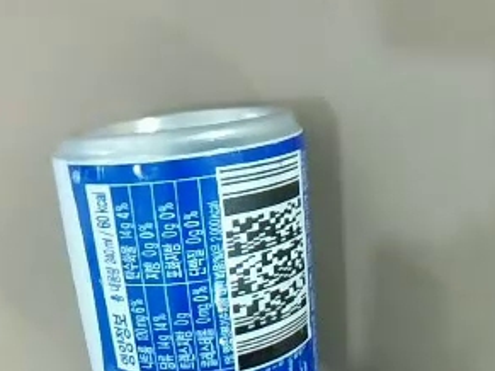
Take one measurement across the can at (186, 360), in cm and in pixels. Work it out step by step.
Actual size ≈ 5.0 cm
Edges: (92, 367), (316, 352)
Size in pixels = √((316 − 92)² + (367 − 352)²) = 225 px
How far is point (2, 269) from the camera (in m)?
0.197
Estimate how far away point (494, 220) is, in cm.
14.1
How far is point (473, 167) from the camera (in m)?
0.139
